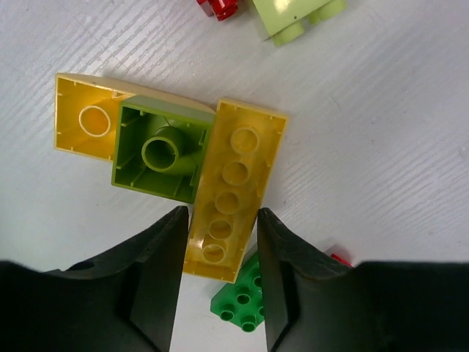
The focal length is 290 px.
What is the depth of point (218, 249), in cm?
15.4
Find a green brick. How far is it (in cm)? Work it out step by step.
Position in the image: (162, 136)
Opposite edges: (116, 138), (203, 158)
Apparent span = √((203 − 116)² + (158 − 138)²) = 89 px
Actual span ≈ 3.3 cm
Distance from the camera = focal length × actual span / apparent span = 290 × 3.3 / 89 = 10.8 cm
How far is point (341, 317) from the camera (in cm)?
4.7
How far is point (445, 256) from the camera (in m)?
0.166
